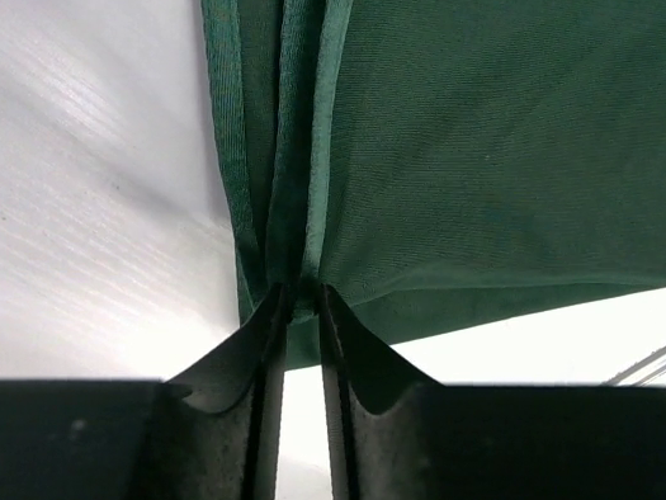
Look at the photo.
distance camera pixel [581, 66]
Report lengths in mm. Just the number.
154
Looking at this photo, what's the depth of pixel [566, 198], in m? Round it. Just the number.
0.18
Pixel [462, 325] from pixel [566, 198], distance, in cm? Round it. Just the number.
7
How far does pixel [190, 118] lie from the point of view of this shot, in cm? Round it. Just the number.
13
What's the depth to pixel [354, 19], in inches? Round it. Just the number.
5
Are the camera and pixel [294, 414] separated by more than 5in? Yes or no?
Yes.
